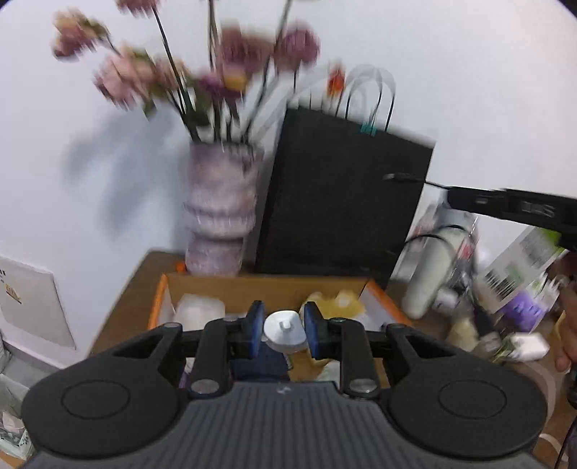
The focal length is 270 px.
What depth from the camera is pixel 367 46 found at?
408mm

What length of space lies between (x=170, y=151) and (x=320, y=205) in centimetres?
30.6

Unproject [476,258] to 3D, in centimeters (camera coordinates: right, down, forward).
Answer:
(51.0, 4.6, 58.7)

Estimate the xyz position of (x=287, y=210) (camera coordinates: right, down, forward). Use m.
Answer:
(0.004, -0.049, 0.426)

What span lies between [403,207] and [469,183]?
299 millimetres

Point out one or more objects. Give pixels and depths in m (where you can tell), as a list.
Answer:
- black bar (512, 207)
- small white round cap (285, 330): 0.128 m
- black paper bag (343, 205): 0.434 m
- open orange cardboard box (162, 299): 0.309 m
- ribbed pink vase (220, 219): 0.405 m

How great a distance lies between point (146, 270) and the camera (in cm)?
45.2

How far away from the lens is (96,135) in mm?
430

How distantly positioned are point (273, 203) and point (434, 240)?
0.296m

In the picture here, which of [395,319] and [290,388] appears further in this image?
[395,319]

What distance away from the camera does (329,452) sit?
0.039m

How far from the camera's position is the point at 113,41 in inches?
13.66

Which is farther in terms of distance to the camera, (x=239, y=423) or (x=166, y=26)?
(x=166, y=26)

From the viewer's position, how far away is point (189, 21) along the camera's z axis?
35.9cm

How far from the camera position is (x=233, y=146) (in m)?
0.366

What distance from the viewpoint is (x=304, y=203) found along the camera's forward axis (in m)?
0.425

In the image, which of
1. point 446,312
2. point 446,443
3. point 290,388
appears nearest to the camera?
point 446,443

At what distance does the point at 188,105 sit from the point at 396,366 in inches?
14.88
